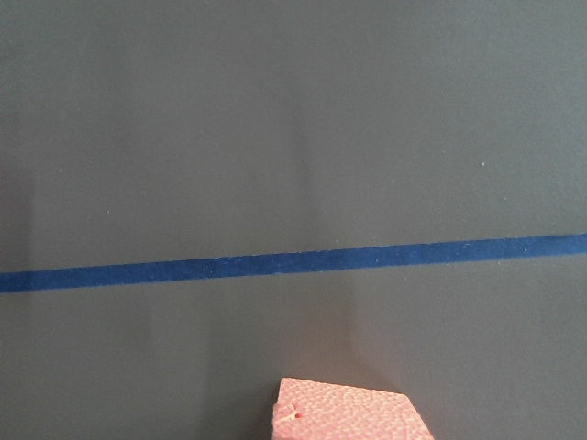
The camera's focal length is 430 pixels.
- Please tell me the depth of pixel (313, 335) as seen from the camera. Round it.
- It's 21 cm away.
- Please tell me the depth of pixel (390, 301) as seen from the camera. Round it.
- It's 21 cm away.
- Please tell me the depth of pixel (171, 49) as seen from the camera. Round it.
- It's 21 cm away.
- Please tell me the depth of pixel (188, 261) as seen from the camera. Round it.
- It's 21 cm away.
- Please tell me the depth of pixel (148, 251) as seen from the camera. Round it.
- It's 21 cm away.
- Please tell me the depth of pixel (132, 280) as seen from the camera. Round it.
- It's 21 cm away.
